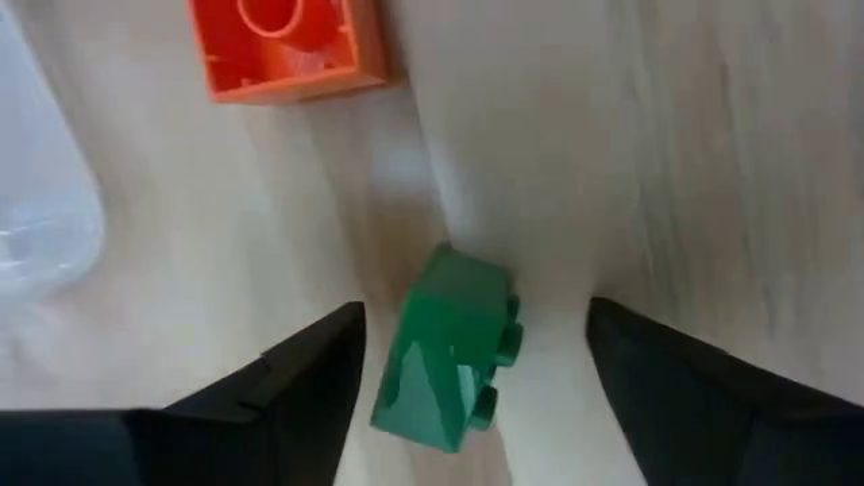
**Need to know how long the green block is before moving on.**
~4.1 cm

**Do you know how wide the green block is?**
~2.0 cm

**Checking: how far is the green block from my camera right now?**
~8.0 cm

